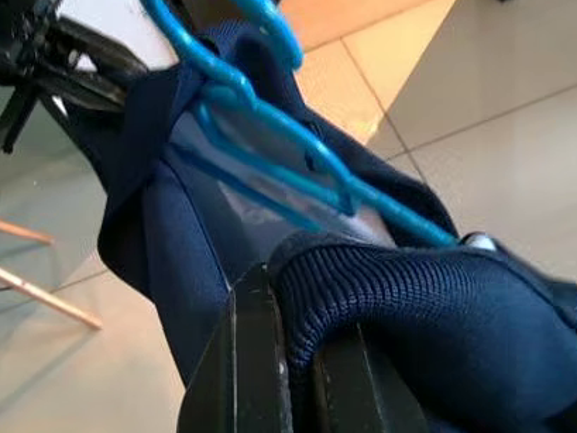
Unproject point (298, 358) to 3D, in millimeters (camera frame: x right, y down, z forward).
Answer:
(1, 18, 75)

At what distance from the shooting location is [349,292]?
0.077 metres

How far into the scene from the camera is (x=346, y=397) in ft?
0.226

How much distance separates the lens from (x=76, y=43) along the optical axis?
0.253 m

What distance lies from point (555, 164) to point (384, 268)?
104.7 cm

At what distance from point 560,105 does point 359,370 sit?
1147 millimetres

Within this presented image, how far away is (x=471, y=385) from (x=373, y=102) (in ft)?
3.868

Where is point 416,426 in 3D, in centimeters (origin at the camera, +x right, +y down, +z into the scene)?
(1.5, 2.4, 6.8)

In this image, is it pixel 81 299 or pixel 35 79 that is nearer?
pixel 35 79

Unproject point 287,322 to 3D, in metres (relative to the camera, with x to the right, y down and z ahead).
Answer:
(0.000, 0.014, 0.077)

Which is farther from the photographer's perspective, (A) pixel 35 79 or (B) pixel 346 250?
(A) pixel 35 79

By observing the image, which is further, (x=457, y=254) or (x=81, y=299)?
(x=81, y=299)

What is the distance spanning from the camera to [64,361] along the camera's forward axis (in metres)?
1.086

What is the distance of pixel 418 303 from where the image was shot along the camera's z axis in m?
0.079

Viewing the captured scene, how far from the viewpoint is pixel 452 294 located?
0.263ft

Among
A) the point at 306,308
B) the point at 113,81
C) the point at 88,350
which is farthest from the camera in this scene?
the point at 88,350

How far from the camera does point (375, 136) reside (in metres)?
1.177

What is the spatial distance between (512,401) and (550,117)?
3.594 ft

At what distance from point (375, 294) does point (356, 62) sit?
1289mm

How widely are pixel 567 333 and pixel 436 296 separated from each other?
29 mm

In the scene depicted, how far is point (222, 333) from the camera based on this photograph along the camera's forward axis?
0.246 feet

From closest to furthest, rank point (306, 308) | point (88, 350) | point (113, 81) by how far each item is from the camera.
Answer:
point (306, 308), point (113, 81), point (88, 350)

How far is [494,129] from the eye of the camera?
1102mm
